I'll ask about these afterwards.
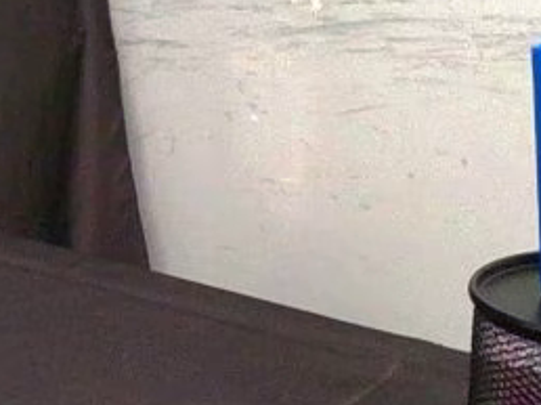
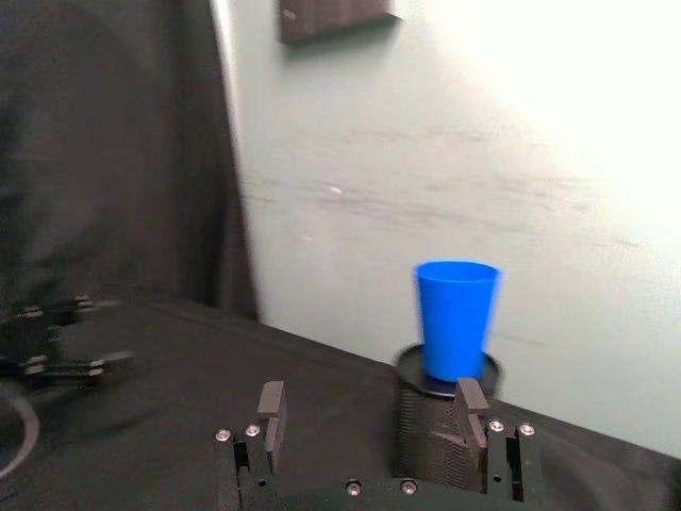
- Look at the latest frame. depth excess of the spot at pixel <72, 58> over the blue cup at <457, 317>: 43 centimetres
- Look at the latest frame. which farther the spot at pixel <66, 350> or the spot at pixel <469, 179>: The spot at pixel <469, 179>
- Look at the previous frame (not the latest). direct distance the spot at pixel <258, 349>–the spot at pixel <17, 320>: 17 centimetres
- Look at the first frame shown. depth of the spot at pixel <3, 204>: 92 centimetres
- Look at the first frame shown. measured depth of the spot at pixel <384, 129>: 81 centimetres
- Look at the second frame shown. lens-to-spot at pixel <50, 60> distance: 71 centimetres
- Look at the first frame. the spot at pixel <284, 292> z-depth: 94 centimetres
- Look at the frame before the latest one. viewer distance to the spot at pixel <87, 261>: 66 centimetres
